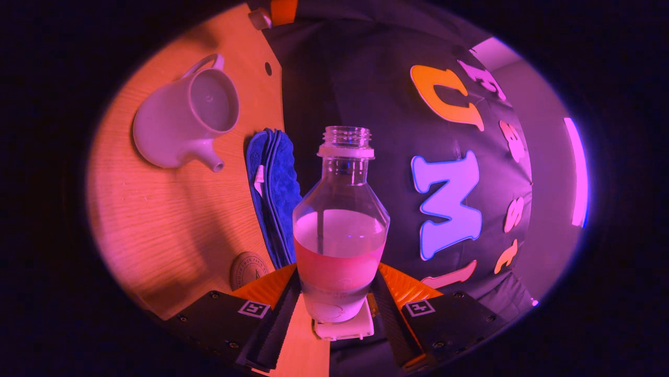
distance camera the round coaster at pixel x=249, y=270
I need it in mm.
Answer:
156
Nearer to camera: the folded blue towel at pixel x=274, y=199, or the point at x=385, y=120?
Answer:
folded blue towel at pixel x=274, y=199
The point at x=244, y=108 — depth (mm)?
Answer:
219
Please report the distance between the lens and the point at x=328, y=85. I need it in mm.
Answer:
406
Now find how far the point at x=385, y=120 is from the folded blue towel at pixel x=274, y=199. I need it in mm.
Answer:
372
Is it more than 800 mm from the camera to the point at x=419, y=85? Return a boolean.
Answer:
false
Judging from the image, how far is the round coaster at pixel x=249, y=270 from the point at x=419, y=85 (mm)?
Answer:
663
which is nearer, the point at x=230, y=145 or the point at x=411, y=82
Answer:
point at x=230, y=145
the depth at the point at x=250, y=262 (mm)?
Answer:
165
